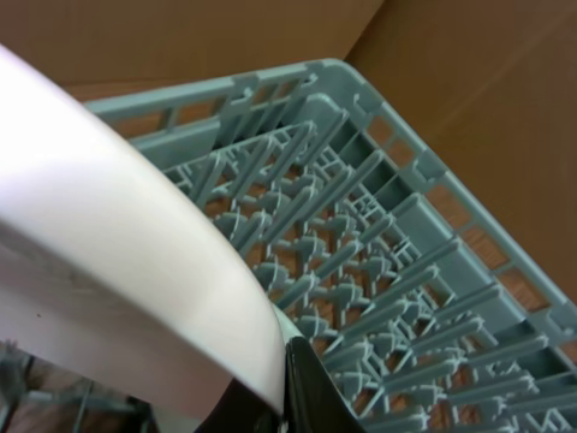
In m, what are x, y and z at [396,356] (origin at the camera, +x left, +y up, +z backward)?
(-0.095, -0.124, -0.346)

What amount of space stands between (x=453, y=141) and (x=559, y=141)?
12.5 cm

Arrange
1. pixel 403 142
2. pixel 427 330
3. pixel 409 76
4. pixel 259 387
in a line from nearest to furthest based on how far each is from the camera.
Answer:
1. pixel 259 387
2. pixel 427 330
3. pixel 403 142
4. pixel 409 76

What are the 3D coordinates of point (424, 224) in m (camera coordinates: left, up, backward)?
(-0.145, -0.008, -0.417)

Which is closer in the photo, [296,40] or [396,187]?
[396,187]

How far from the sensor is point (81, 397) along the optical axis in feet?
0.736

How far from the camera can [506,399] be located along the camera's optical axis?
0.350 meters

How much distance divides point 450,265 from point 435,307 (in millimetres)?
46

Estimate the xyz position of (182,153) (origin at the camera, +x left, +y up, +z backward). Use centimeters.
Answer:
(8.9, 5.3, -32.3)

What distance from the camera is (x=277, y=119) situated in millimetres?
394

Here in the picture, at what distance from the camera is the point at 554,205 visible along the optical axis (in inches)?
18.88

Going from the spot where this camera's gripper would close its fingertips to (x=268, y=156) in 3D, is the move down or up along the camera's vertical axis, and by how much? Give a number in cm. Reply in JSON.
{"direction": "up", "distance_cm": 9.3}

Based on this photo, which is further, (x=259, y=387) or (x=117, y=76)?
(x=117, y=76)

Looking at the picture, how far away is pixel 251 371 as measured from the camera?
6.6cm

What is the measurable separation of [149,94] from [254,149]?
12.5 centimetres

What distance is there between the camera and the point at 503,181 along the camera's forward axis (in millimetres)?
515

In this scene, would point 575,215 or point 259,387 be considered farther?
point 575,215

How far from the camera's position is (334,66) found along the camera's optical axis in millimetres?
390

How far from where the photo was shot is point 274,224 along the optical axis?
358mm

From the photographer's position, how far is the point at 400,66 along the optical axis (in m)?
0.572

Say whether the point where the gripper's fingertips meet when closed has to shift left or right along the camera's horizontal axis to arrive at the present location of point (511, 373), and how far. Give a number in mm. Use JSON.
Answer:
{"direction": "right", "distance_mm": 203}

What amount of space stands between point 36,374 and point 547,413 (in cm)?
40.6

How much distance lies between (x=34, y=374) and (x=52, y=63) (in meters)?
0.269

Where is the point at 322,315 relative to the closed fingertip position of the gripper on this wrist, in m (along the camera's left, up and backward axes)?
(-0.032, -0.051, -0.243)

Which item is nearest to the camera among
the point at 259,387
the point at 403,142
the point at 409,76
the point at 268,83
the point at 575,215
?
the point at 259,387

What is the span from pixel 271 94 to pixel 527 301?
31.0 centimetres

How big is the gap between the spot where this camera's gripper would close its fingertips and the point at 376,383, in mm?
253
